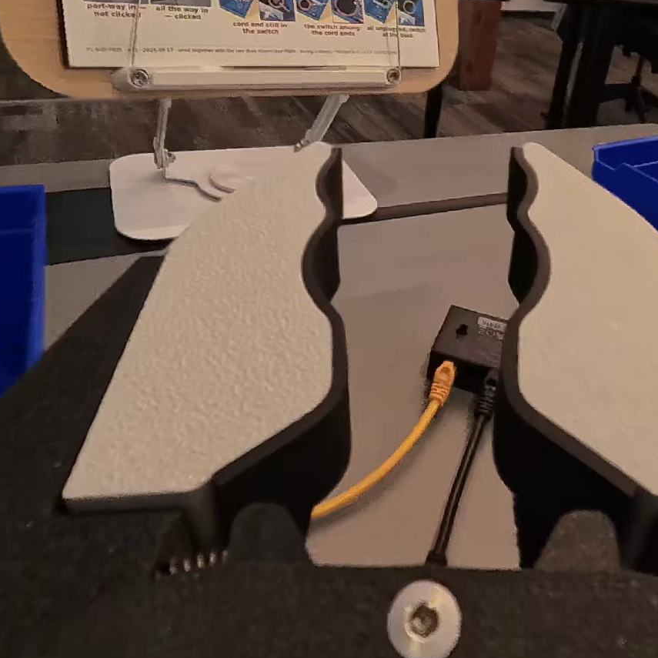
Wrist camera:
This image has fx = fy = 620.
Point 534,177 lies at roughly 11 cm from the camera.
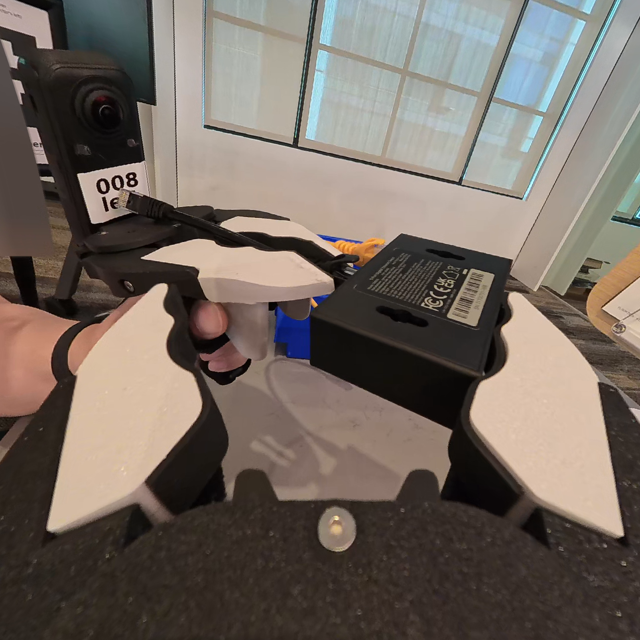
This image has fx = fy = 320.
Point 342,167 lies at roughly 268 cm from the camera.
